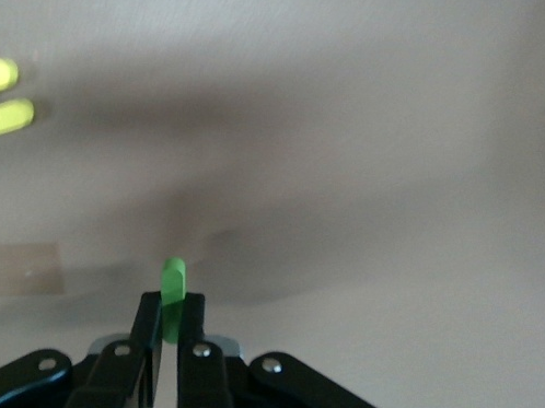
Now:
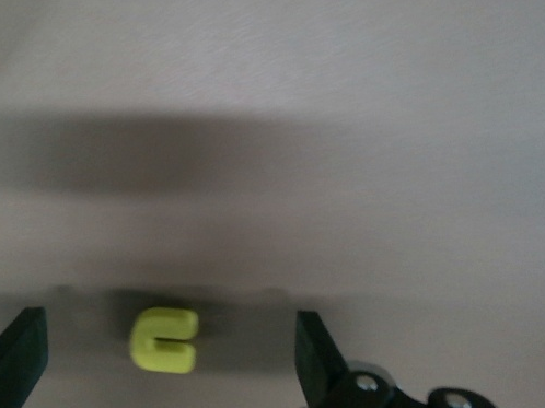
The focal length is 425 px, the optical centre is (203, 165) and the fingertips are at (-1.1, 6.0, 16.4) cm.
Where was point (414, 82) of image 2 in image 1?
out of view
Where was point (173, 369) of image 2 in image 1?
[8, 125]
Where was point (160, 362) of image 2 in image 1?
out of view
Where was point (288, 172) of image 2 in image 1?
out of view
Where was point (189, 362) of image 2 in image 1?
[26, 114]
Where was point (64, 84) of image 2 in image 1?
out of view
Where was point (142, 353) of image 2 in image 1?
out of view
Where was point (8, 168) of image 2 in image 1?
out of view
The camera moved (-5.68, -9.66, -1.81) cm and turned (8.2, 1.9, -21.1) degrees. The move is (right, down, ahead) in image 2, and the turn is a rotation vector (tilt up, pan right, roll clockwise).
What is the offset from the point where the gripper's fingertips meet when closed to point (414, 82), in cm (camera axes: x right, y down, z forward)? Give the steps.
Same point in image 1: out of view, so can't triangulate
Depth ~ 15.7 cm
Right of the camera = (x - centre x) * depth / focal length = (414 - 203) * 15.7 / 425 = 7.8 cm
Down from the camera = (y - centre y) * depth / focal length = (82 - 165) * 15.7 / 425 = -3.1 cm
Offset = (right, down, depth) - fingertips = (7.8, -3.1, 15.7) - (-1.1, 6.0, 16.4) = (8.9, -9.1, -0.7) cm
Would the fingertips close on that exact spot? no
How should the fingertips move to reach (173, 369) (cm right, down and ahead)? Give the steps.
Same point in image 1: (8, 125)
Lens distortion: small
Without the rotation = (8, 125) rotated by (-8.2, -1.9, 21.1) degrees = (11, 114)
Shift in y = 114 - 369 = -255 px
Pixels from centre = 114 - 165 = -51 px
Depth = (focal length * move down - pixels from centre * move ahead) / shift = (425 * (-9.66) - (-51) * (-1.81)) / (-255) = (-4105.5 - 92.31) / (-255) = -4197.81 / (-255) = 16.5 cm
Right of the camera = (x - centre x) * depth / focal length = (173 - 203) * 16.5 / 425 = -1.2 cm
Down from the camera = (y - centre y) * depth / focal length = (369 - 165) * 16.5 / 425 = 7.9 cm
Offset = (right, down, depth) - fingertips = (-1.2, 7.9, 16.5) - (-1.1, 6.0, 16.4) = (-0.1, 1.9, 0.1) cm
Would the fingertips close on that exact spot? no
